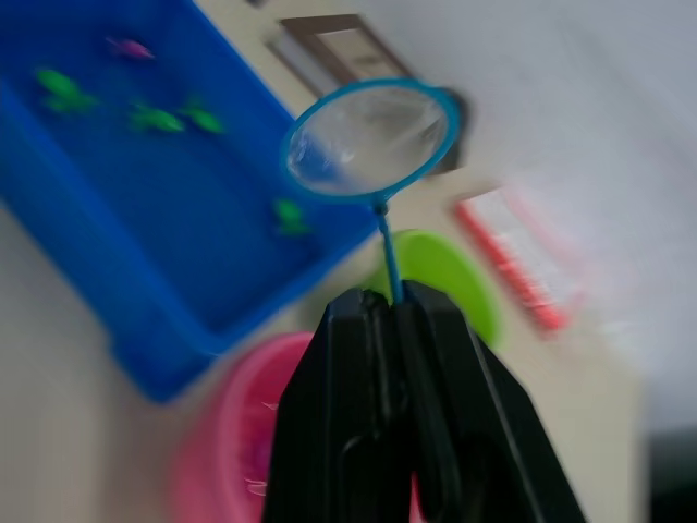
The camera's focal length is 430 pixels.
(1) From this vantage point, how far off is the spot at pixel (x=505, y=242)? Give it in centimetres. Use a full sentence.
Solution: Relative to the camera, the spot at pixel (x=505, y=242) sits at a depth of 58.8 centimetres.
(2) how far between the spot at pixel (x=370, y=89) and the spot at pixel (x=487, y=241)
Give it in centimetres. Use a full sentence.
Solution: The 3D distance between the spot at pixel (x=370, y=89) and the spot at pixel (x=487, y=241) comes to 42.4 centimetres.
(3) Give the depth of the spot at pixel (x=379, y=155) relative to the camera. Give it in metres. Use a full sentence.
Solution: Seen from the camera, the spot at pixel (x=379, y=155) lies at a depth of 0.180 metres.
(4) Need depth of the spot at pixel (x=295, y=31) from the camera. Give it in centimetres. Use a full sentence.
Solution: In this image, the depth of the spot at pixel (x=295, y=31) is roughly 55.4 centimetres.
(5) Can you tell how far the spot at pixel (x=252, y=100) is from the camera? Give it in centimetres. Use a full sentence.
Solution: The spot at pixel (x=252, y=100) appears at a camera distance of 34.3 centimetres.
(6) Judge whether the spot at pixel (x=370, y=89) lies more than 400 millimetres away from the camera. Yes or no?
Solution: no
